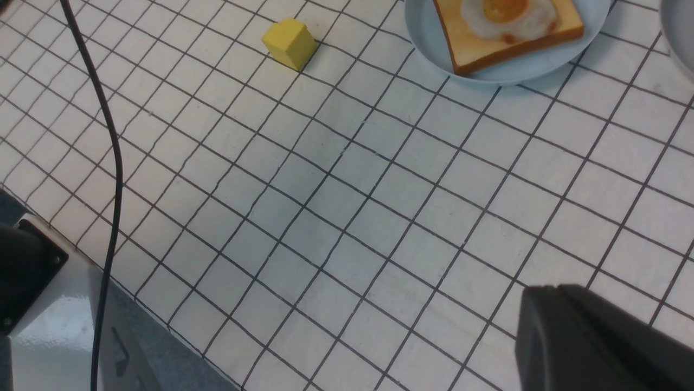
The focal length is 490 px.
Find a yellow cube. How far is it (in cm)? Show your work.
Position in the image: (288, 39)
Edges: (276, 59), (303, 24)
Apparent size = √((303 - 276)² + (59 - 24)²) = 44 px
Real size ≈ 4.6 cm
Distance = focal length × real size / apparent size = 490 × 4.6 / 44 = 51.2 cm
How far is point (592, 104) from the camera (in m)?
0.43
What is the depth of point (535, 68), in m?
0.45
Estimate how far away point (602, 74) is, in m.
0.43
